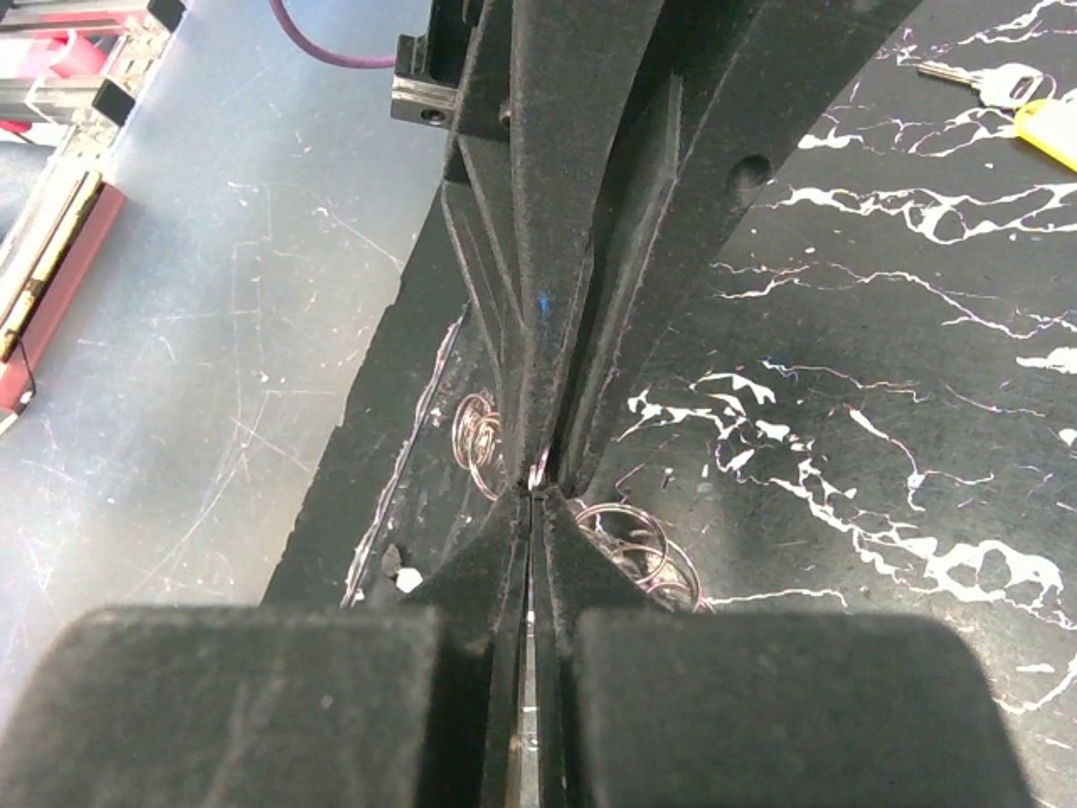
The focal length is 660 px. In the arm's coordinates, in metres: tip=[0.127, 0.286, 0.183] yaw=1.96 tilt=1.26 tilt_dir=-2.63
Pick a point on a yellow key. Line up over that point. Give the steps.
Yellow key: pixel (1045, 122)
Going straight down, the gripper lands at: (532, 498)
Error right in the picture ≈ 0.189 m
Error up in the picture ≈ 0.196 m
Picture right, in the arm's axes = (cos(yaw), sin(yaw)) = (cos(1.96), sin(1.96)) = (-0.379, 0.925)
Picture up, in the arm's axes = (-sin(yaw), cos(yaw)) = (-0.925, -0.379)
Move = error right · picture right + error up · picture up = 0.189 · (-0.379, 0.925) + 0.196 · (-0.925, -0.379) = (-0.253, 0.101) m
Target = tip + move = (0.127, 0.286) + (-0.253, 0.101) = (-0.126, 0.387) m
Distance to move = √((-0.253)² + 0.101²) = 0.272 m
Lined up to begin with (within 0.02 m)? 0.272 ≥ 0.02, so no
